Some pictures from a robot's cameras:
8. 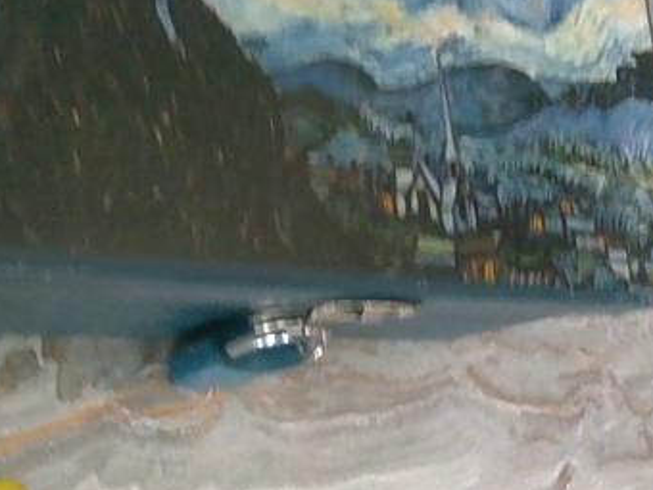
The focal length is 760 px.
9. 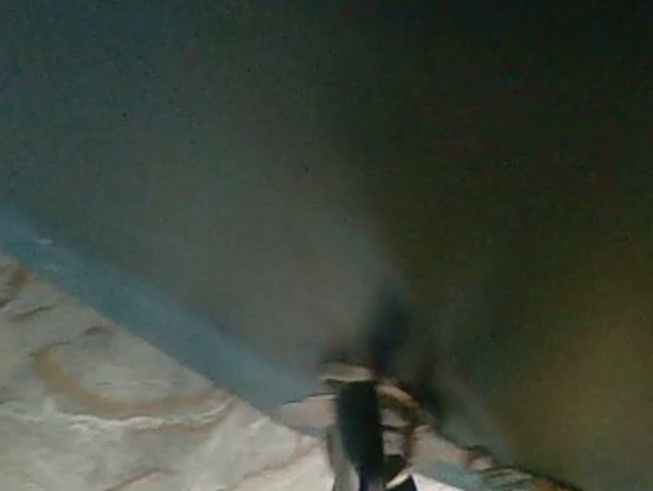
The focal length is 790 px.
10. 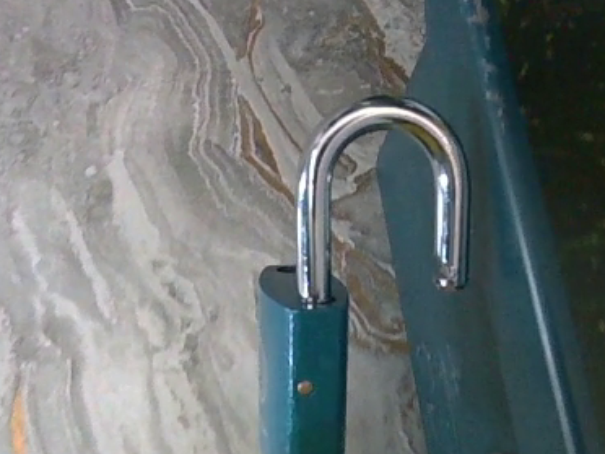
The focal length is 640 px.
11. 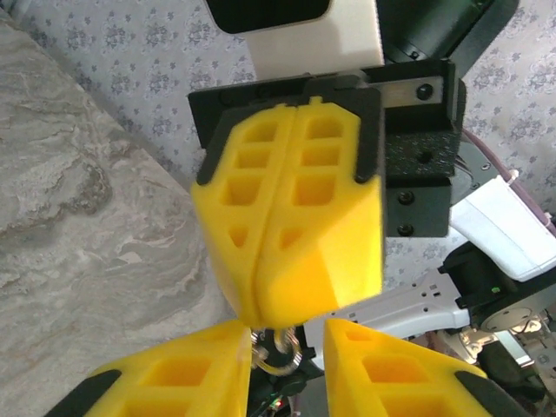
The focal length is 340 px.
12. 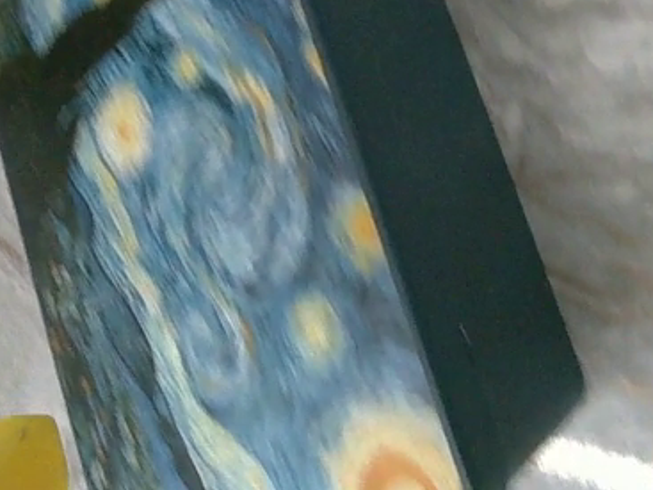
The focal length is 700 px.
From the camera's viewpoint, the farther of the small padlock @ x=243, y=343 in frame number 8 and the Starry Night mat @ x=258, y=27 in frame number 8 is the small padlock.
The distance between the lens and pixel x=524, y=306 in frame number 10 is 0.072m.
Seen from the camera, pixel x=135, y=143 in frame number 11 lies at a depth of 0.666m.
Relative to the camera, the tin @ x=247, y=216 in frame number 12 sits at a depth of 0.157m.
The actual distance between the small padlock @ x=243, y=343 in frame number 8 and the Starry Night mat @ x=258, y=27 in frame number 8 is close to 0.058m.
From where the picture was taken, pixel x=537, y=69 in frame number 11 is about 0.562m away.
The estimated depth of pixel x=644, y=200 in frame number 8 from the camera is 0.164m.
